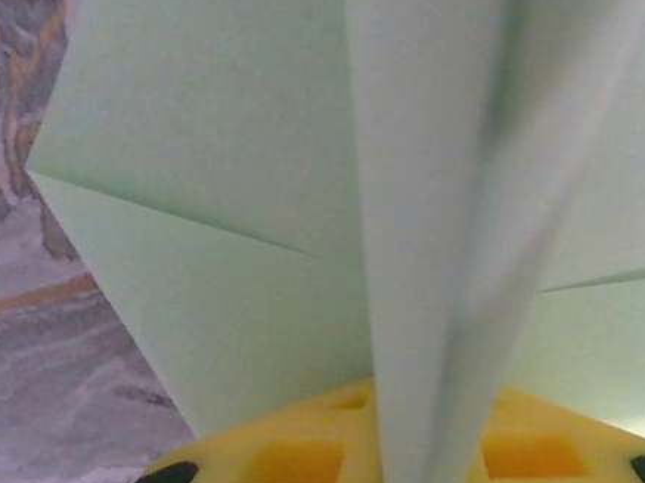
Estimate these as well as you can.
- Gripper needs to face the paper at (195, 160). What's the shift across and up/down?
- left: 2.6 cm; up: 4.4 cm
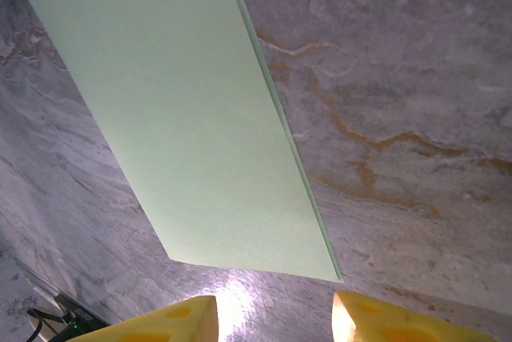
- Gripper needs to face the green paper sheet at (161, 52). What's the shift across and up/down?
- left: 3.6 cm; up: 6.4 cm
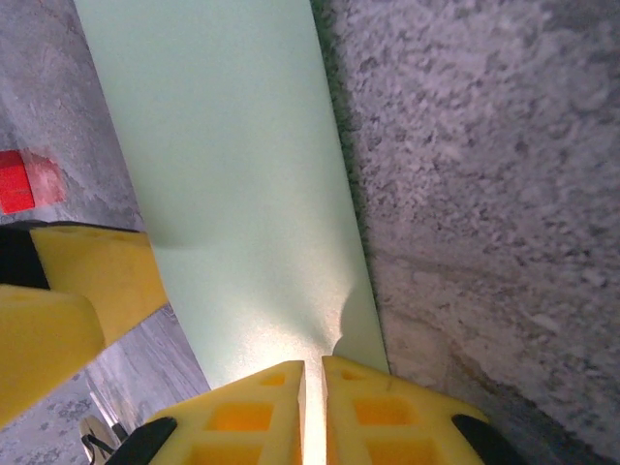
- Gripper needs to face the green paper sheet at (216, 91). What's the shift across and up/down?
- left: 2.4 cm; up: 6.4 cm
